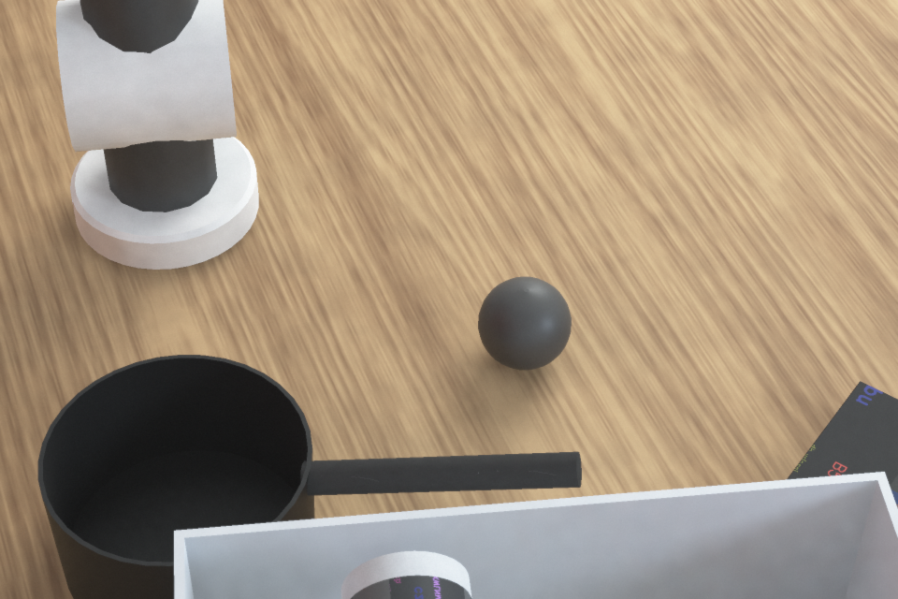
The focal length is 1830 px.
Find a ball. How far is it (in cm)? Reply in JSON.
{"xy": [525, 323], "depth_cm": 127.3}
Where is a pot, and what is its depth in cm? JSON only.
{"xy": [213, 469], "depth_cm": 124.9}
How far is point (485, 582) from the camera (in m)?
1.062
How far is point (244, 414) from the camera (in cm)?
122.4
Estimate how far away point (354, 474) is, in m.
1.125
